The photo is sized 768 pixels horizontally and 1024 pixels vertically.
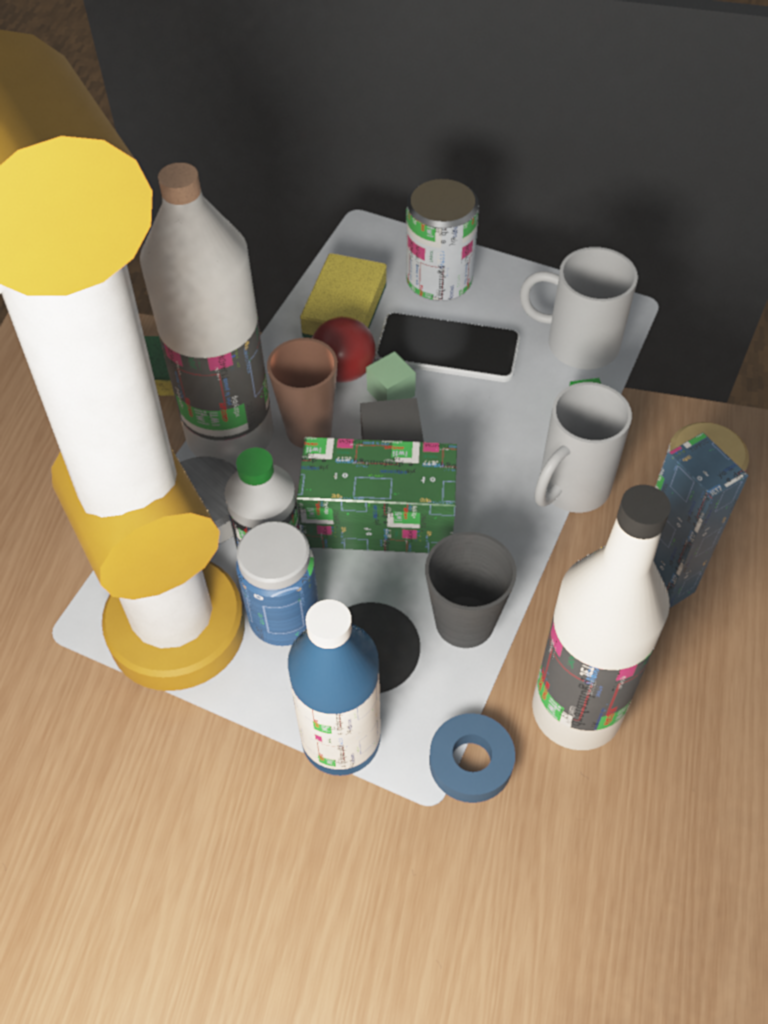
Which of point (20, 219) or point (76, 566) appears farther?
point (76, 566)

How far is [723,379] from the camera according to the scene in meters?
1.531

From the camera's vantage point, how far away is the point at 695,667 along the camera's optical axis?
0.931m

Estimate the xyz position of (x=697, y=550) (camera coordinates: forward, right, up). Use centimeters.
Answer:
(88.8, 25.8, -3.2)

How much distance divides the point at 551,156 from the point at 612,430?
45.5 centimetres

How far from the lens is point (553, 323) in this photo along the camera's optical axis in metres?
1.112

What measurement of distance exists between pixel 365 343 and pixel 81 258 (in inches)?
21.46

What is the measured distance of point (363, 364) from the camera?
1.077 meters

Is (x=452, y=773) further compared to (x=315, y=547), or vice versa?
(x=315, y=547)

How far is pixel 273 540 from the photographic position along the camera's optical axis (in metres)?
0.873

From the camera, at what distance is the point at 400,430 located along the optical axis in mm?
1009

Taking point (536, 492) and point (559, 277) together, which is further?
point (559, 277)

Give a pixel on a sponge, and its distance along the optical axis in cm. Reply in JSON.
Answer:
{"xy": [344, 292], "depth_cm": 114.4}

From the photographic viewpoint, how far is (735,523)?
1.015 m

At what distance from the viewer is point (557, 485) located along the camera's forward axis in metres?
1.000

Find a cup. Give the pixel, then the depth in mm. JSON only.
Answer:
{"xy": [304, 372], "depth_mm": 1045}

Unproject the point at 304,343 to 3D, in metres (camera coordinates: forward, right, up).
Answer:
(1.017, -0.075, 0.159)

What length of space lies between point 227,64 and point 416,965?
1013 mm

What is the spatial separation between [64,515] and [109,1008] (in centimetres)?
44.5
